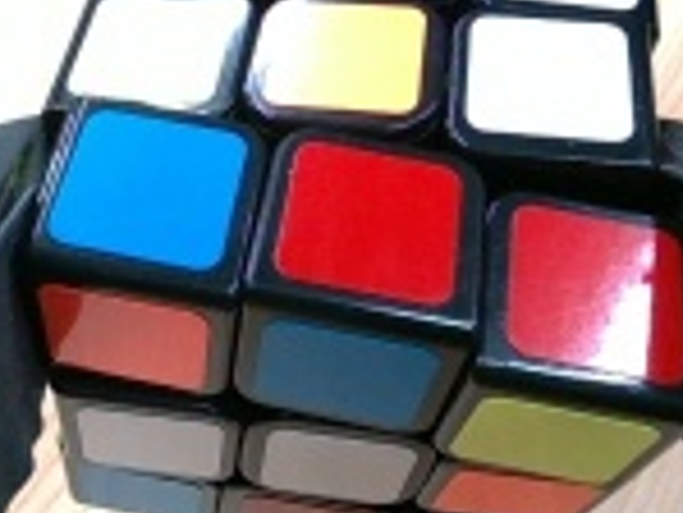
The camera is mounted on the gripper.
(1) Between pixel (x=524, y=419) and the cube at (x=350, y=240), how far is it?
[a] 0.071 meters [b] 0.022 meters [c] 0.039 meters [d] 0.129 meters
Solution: [b]
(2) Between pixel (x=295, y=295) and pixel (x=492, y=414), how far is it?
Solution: 0.021 meters
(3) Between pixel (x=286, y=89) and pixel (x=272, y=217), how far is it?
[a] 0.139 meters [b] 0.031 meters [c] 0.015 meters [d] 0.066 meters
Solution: [c]
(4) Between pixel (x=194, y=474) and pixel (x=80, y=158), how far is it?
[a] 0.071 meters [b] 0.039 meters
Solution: [b]
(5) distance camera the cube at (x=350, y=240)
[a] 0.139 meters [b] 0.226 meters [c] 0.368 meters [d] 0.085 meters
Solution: [d]
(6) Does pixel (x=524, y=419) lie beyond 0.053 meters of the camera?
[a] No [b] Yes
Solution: [b]
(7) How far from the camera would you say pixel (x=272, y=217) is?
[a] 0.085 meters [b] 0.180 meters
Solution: [a]
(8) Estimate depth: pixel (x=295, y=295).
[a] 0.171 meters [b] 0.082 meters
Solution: [b]
